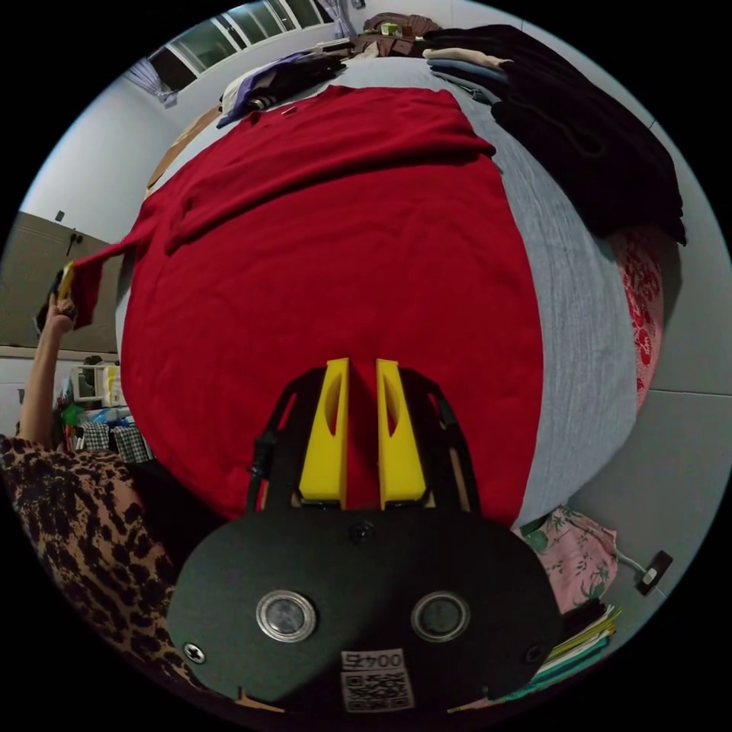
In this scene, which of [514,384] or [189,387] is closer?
[514,384]

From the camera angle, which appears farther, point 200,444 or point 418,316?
point 200,444

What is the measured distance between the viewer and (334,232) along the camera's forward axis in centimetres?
18.0

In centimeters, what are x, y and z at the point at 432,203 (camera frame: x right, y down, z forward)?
(6.3, -16.6, 16.4)

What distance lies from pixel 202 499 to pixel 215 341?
0.212 metres

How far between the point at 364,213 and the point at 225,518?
0.390 meters

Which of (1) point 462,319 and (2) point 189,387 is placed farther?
(2) point 189,387

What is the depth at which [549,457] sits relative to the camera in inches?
6.02

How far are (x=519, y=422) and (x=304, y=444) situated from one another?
17.0 centimetres

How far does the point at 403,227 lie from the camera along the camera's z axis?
0.557ft

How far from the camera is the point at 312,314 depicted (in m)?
0.182

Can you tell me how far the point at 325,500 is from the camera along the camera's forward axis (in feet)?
0.195

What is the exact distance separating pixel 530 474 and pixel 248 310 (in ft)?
1.073

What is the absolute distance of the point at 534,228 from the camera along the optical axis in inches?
6.06

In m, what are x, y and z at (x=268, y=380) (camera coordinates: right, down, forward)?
(-0.095, 0.007, 0.189)

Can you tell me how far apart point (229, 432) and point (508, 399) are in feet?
0.899

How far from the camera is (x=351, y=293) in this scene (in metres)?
0.177

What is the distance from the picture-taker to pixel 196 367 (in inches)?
8.08

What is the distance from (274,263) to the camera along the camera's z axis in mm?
189

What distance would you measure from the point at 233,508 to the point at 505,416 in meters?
0.302

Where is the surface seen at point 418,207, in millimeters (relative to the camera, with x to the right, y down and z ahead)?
(49, -161, 167)
